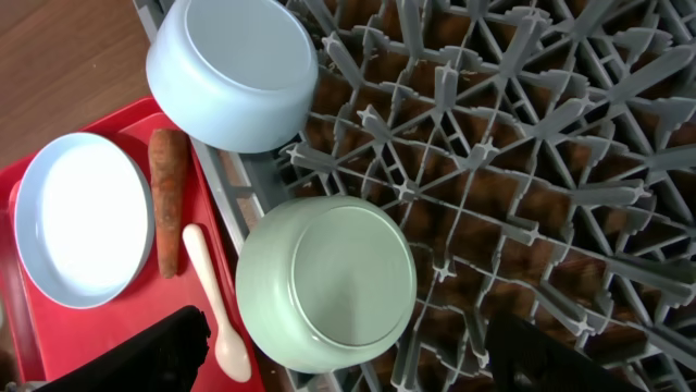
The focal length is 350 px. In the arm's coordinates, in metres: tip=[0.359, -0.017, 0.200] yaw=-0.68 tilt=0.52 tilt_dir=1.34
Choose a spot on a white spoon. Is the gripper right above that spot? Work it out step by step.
White spoon: at (231, 350)
Where the gripper would land: (395, 258)
Gap right in the picture ≈ -0.160 m
Gap up in the picture ≈ -0.101 m
Picture right, in the arm's axes = (cos(yaw), sin(yaw)) = (cos(-0.68), sin(-0.68)) = (0.778, -0.629)
Picture up, in the arm's axes = (-sin(yaw), cos(yaw)) = (0.629, 0.778)
Move = gap right · picture right + gap up · picture up = -0.160 · (0.778, -0.629) + (-0.101) · (0.629, 0.778) = (-0.188, 0.022) m
Target = tip + move = (0.359, -0.017) + (-0.188, 0.022) = (0.171, 0.005) m
Length of the move = √((-0.188)² + 0.022²) = 0.189 m
Lined up (within 0.02 m)? 0.189 ≥ 0.02, so no
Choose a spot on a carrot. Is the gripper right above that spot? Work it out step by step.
Carrot: at (168, 150)
Where the gripper would land: (395, 258)
Gap right in the picture ≈ -0.211 m
Gap up in the picture ≈ 0.083 m
Picture right, in the arm's axes = (cos(yaw), sin(yaw)) = (cos(-0.68), sin(-0.68)) = (0.778, -0.629)
Picture up, in the arm's axes = (-sin(yaw), cos(yaw)) = (0.629, 0.778)
Move = gap right · picture right + gap up · picture up = -0.211 · (0.778, -0.629) + 0.083 · (0.629, 0.778) = (-0.112, 0.197) m
Target = tip + move = (0.359, -0.017) + (-0.112, 0.197) = (0.247, 0.180) m
Length of the move = √((-0.112)² + 0.197²) = 0.227 m
Lined up (within 0.02 m)? 0.227 ≥ 0.02, so no
